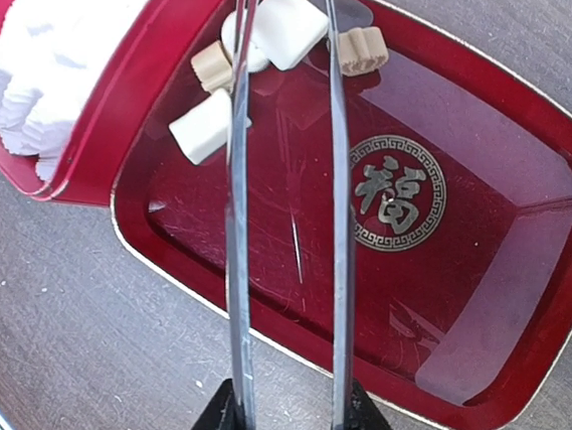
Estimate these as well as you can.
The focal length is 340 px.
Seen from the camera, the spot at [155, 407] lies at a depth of 17 centimeters.
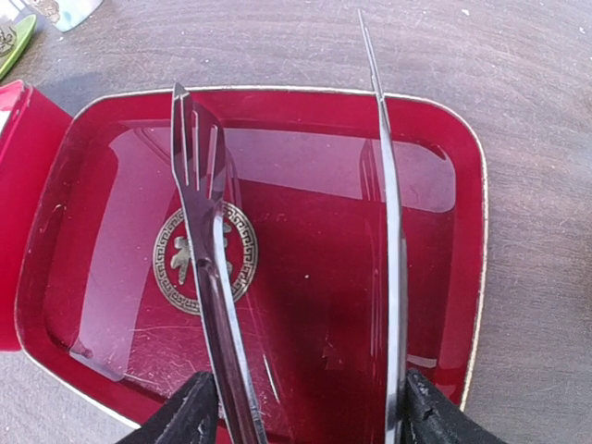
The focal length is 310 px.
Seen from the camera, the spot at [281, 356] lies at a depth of 12 centimeters.
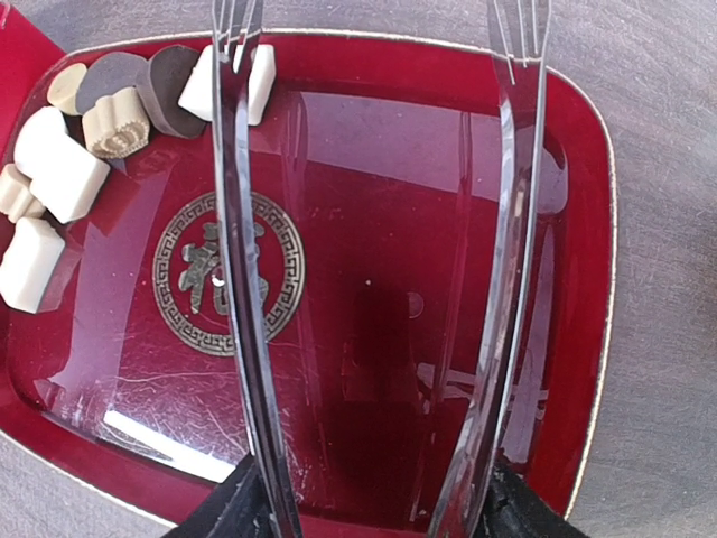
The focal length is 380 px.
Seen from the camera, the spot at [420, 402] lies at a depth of 11 centimeters.
